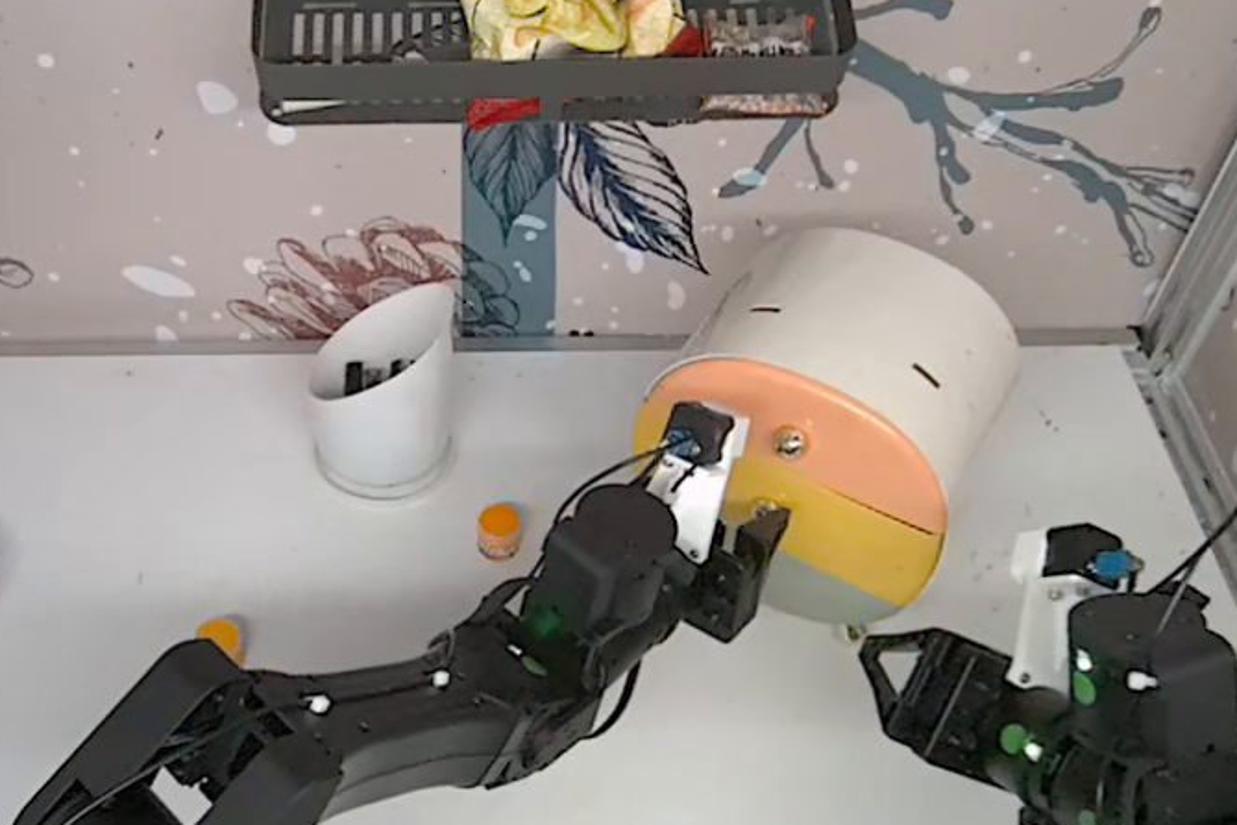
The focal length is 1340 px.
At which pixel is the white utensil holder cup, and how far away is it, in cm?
(383, 385), 99.5 cm
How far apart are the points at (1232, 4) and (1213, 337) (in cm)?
31.7
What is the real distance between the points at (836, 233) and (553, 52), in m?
0.264
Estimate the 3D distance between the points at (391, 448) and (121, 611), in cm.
24.7
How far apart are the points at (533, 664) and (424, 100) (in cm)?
41.1
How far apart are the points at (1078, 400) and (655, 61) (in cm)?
56.5
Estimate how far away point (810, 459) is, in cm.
88.4
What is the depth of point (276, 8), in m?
0.950
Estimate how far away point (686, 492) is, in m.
0.789
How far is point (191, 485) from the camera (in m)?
1.113
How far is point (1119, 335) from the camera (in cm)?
126.0
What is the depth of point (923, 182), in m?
1.176
